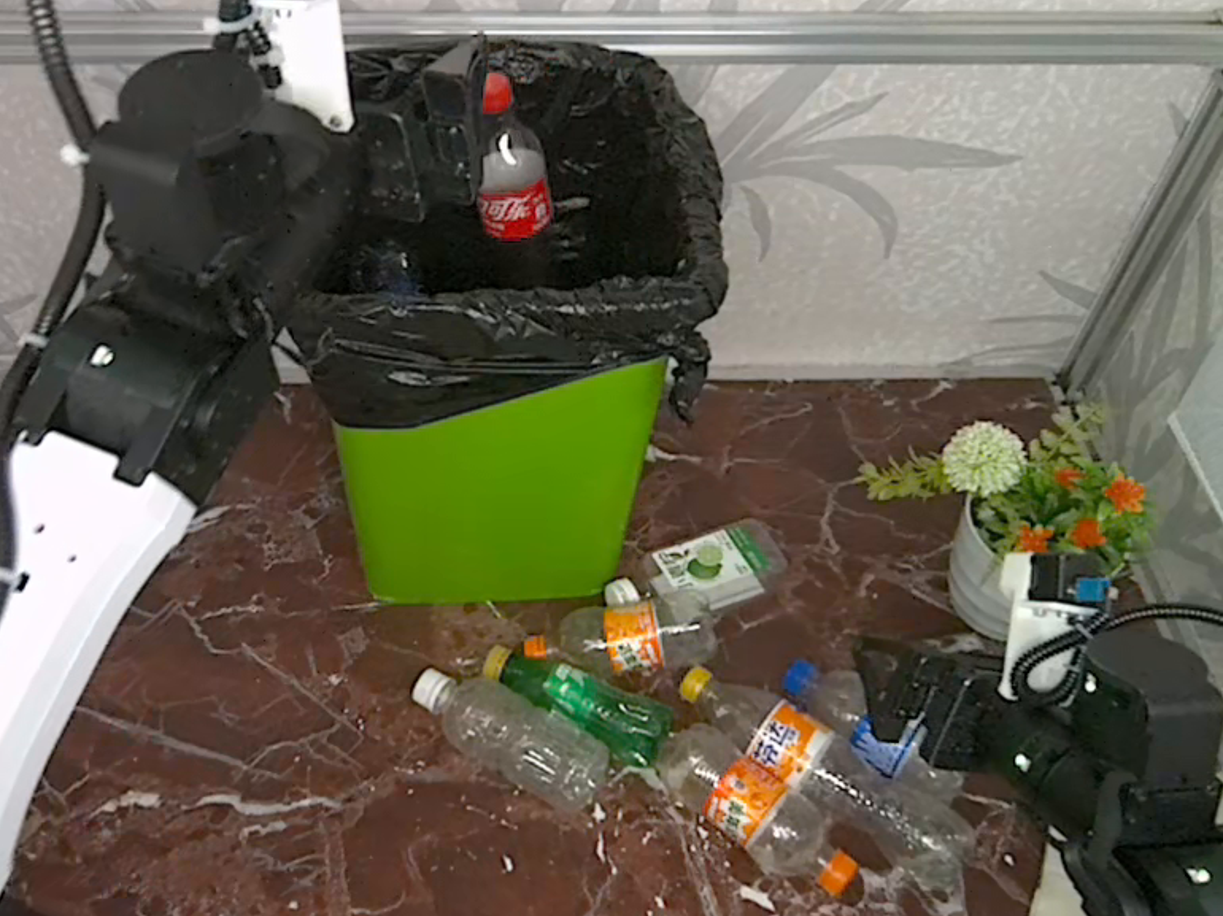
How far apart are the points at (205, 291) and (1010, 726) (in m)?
0.53
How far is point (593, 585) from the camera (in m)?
1.05
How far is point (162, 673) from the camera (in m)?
1.02
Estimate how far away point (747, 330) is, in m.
1.25
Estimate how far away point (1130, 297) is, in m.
1.17
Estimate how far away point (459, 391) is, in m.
0.82
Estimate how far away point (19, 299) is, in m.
1.21
